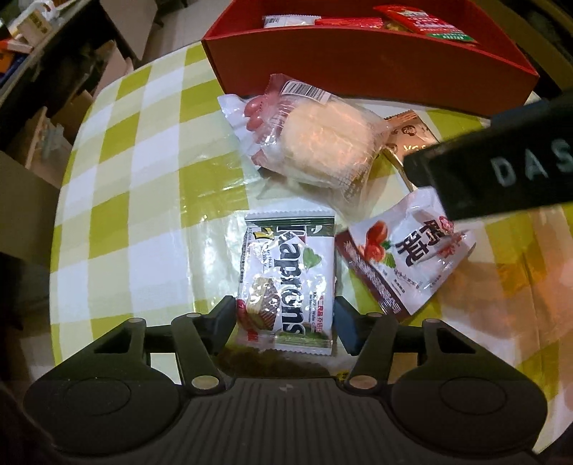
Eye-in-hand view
Prompt: Work out how far the spot at pixel (274, 217) is from the camera's viewpoint.
Response: approximately 16.5 centimetres

Prompt: How much larger is the depth of the spot at pixel (76, 341) than that of the spot at pixel (334, 265)?
Response: approximately 2.6 centimetres

Prompt: How much extra distance from the camera does the spot at pixel (347, 275) have compared with the spot at pixel (182, 396)?
Response: approximately 11.1 centimetres

Prompt: What's the distance to the spot at pixel (251, 372) from the camera position?
Response: approximately 15.6 centimetres

Prompt: What's the camera depth reading for the spot at pixel (497, 315)?
Response: approximately 13.9 centimetres

Prompt: Find the distance between the spot at pixel (76, 341) and the spot at pixel (497, 315).
Response: approximately 34.7 centimetres

